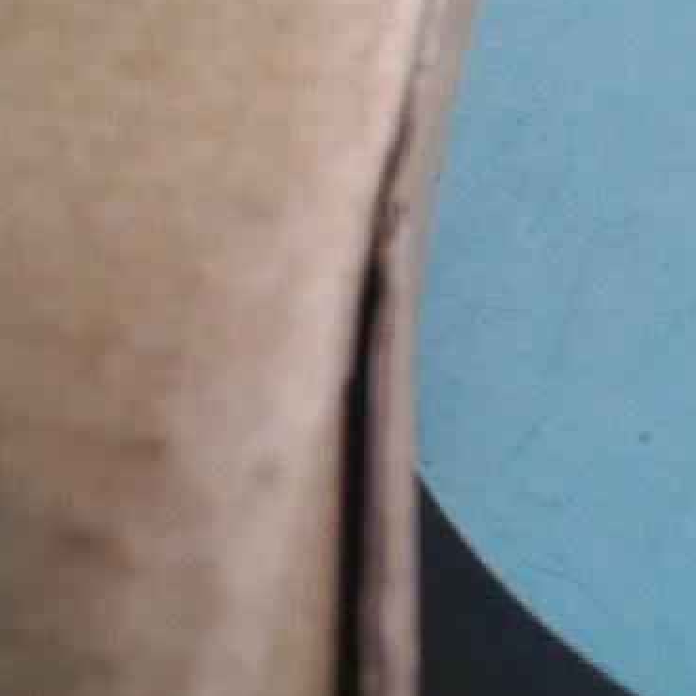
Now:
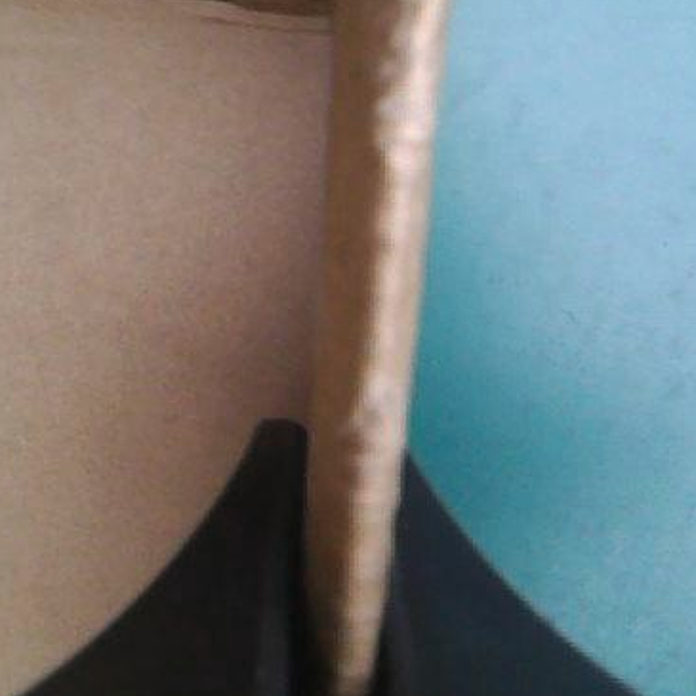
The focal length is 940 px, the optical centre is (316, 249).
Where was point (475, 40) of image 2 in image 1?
out of view
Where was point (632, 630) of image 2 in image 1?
[621, 204]
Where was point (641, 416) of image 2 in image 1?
[631, 102]
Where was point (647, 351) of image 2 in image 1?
[636, 72]
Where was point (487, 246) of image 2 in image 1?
[563, 15]
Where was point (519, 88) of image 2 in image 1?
out of view
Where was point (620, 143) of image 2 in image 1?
out of view
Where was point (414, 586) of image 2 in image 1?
on the gripper
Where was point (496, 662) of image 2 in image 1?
on the gripper
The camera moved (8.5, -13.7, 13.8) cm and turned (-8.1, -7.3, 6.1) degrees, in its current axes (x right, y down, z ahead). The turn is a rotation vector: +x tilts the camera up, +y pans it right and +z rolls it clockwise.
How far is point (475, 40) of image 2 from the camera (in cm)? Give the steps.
Match in image 1: out of view, so can't triangulate
Depth by eye ≈ 16.3 cm
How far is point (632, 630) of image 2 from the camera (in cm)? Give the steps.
Match in image 1: (621, 204)
Lens distortion: small
Without the rotation = (621, 204) rotated by (8.1, 7.3, -6.1) degrees = (753, 22)
Shift in y = 22 - 630 = -608 px
Pixels from centre = 22 - 249 = -227 px
Depth = (focal length * move down - pixels from centre * move ahead) / shift = (940 * (-13.7) - (-227) * 13.8) / (-608) = (-12878 - (-3132.6)) / (-608) = -9745.4 / (-608) = 16.0 cm
